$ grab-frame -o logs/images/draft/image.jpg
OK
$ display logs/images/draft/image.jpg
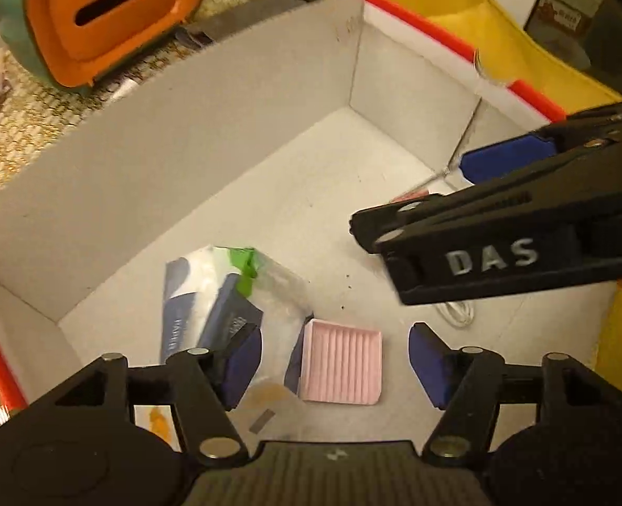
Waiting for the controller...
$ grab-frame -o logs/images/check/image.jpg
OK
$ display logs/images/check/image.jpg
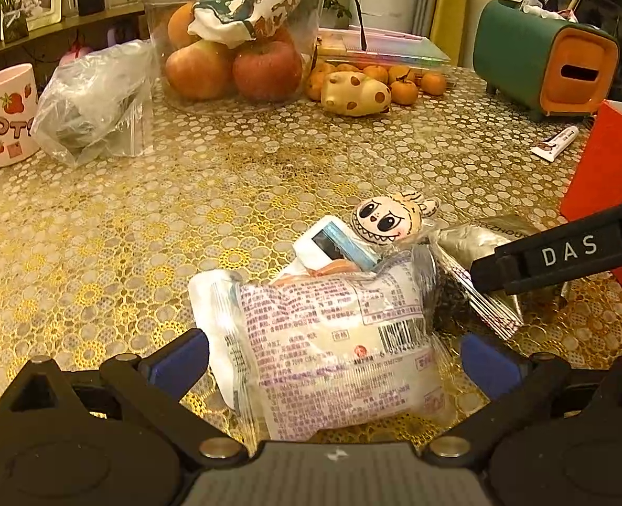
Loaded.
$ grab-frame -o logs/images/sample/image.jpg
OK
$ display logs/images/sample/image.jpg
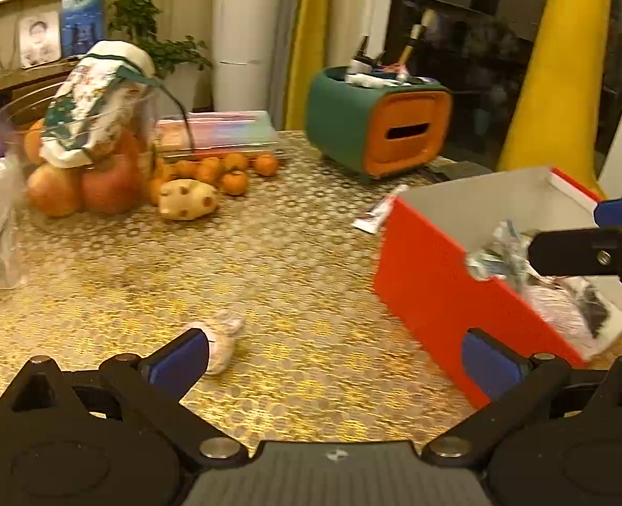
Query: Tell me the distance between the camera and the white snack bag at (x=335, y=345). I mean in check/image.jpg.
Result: about 15.0 cm
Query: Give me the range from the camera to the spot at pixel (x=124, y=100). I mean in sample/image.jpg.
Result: about 42.1 cm
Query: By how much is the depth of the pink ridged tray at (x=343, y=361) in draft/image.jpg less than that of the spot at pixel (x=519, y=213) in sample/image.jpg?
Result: 25.6 cm
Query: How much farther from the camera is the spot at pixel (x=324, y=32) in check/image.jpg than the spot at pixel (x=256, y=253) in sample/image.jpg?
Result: 9.3 cm
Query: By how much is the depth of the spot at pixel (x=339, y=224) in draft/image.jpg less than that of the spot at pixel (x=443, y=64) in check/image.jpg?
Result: 21.4 cm
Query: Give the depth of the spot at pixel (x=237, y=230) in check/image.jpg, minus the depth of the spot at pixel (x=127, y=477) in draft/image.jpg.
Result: 22.1 cm
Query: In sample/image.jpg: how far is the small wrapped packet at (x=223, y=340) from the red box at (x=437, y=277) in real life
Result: about 17.7 cm
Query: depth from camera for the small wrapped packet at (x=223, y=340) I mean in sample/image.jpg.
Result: about 29.7 cm
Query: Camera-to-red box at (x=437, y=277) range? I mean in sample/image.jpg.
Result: about 30.4 cm
